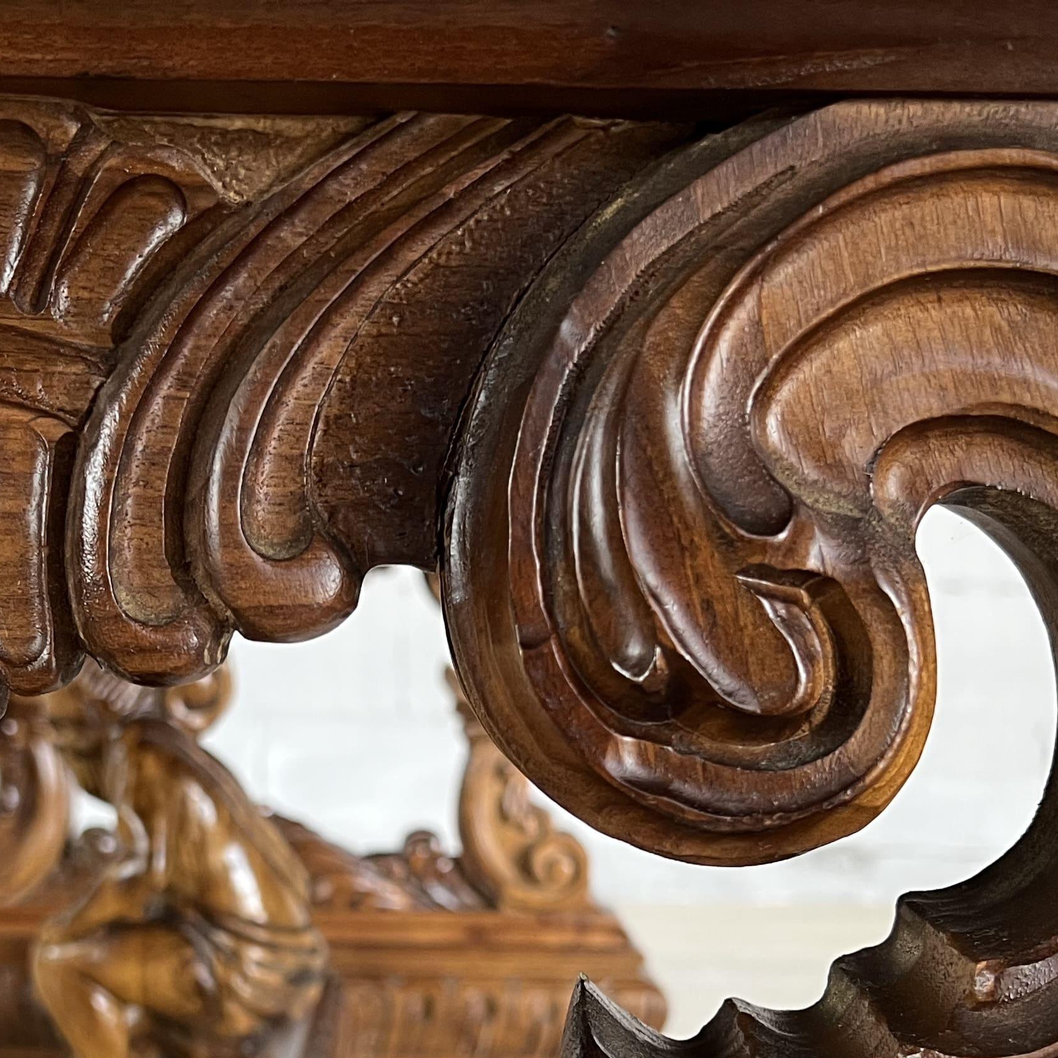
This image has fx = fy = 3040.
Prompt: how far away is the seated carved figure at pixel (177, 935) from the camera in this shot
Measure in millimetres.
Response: It's 1876 millimetres away.

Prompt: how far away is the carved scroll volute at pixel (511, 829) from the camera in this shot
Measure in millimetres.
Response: It's 2241 millimetres away.

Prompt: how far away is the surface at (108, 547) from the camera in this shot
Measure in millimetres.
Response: It's 1059 millimetres away.

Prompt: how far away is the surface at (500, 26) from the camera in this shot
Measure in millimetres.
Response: It's 1027 millimetres away.

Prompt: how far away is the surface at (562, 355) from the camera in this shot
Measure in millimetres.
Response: It's 1038 millimetres away.

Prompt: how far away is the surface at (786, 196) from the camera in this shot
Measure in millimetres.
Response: It's 1035 millimetres away.

